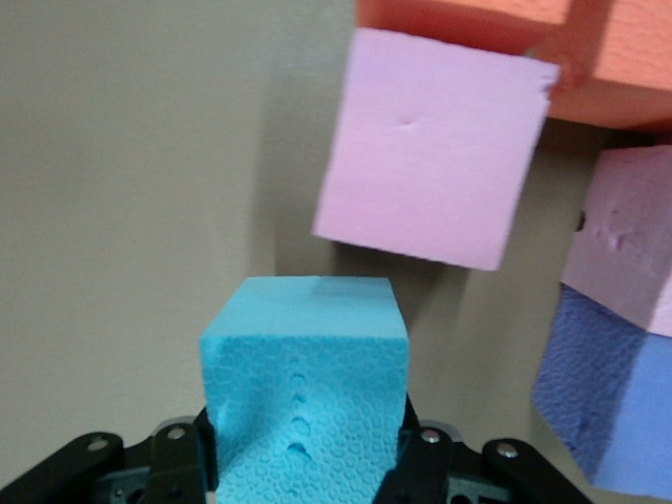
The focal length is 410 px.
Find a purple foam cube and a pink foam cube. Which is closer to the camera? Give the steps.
Purple foam cube: at (628, 236), depth: about 14.9 cm
Pink foam cube: at (432, 147), depth: about 12.1 cm
Comparison: 12.1 < 14.9
Answer: pink foam cube
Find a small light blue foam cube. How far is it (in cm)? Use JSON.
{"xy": [301, 394], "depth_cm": 11.6}
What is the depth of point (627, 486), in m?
0.14
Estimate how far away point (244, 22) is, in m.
0.17
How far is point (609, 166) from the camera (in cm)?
16.7
